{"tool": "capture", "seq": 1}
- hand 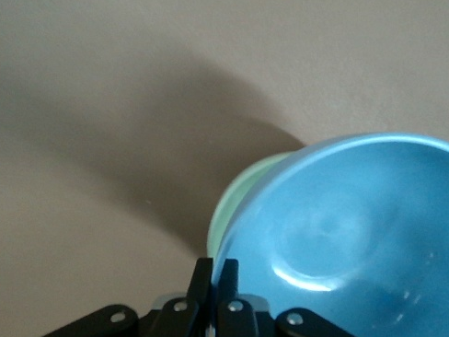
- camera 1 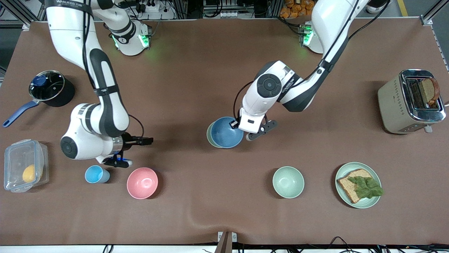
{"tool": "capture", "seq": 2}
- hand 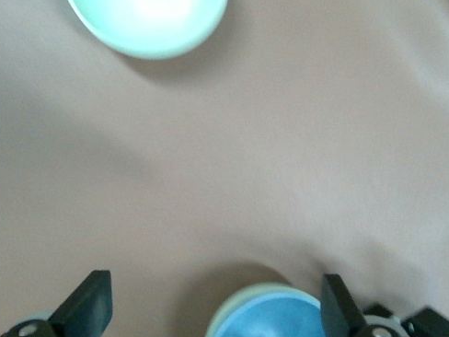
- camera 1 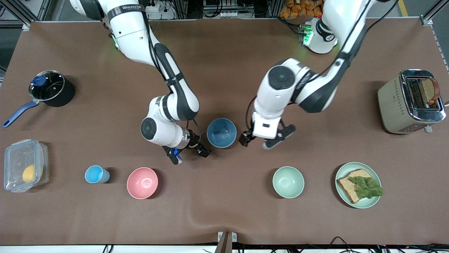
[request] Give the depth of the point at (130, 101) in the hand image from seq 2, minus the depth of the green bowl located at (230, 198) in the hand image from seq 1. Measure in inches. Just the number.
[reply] 3.7
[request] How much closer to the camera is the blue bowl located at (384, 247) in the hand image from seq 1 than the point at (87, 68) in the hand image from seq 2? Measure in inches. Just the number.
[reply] 6.1
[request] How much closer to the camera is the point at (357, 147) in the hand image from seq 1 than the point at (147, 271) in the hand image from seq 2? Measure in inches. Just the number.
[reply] 8.2
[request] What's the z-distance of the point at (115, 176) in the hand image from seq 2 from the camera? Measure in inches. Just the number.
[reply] 14.0
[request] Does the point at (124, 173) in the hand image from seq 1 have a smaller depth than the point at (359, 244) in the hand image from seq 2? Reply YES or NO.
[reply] YES.
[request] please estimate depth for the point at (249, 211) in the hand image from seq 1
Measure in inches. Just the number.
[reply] 5.3
